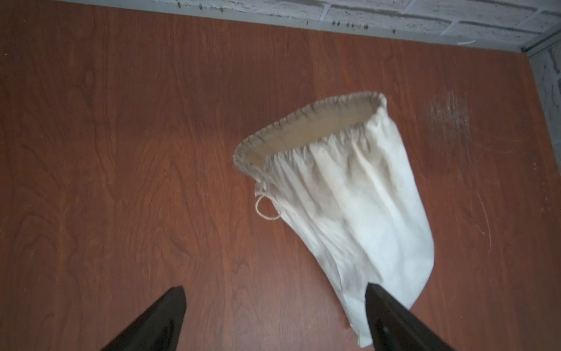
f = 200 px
Q1. How far must the arm move sideways so the gripper is aligned with the cream cloth sack?
A1. Right: 1.4 in.

Q2. For alignment with the drawstring, what lateral step should the arm take?
A2. Left: 0.4 in.

Q3. please estimate depth for the drawstring
A3. 12.5 in.

